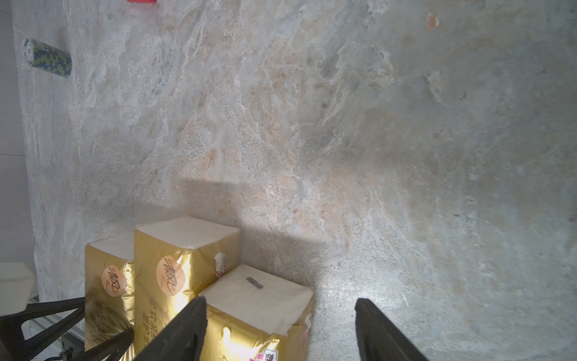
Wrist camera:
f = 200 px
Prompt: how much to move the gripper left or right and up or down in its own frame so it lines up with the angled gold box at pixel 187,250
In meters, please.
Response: It's 0.076 meters to the left and 0.026 meters down in the gripper's frame.

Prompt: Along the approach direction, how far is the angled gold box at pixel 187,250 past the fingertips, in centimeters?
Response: Roughly 6.4 centimeters ahead of the tips.

